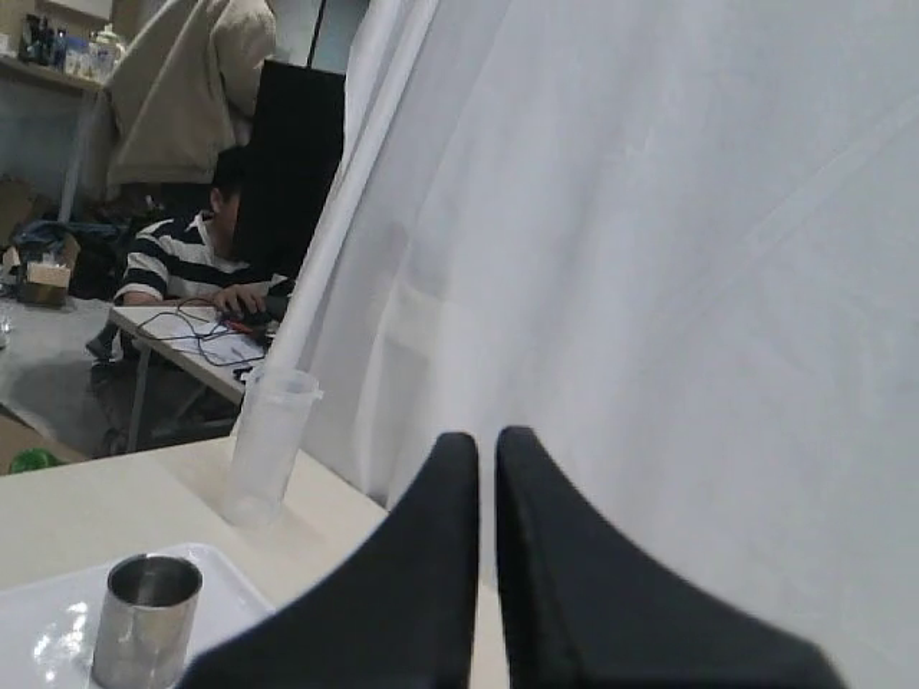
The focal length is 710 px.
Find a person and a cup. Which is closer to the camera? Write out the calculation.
Person: at (187, 259), depth: about 191.2 cm
Cup: at (144, 619), depth: about 53.8 cm
Compare the depths: 53.8 < 191.2
Closer: cup
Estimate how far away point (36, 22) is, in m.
4.01
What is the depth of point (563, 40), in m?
0.79
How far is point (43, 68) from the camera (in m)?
4.04
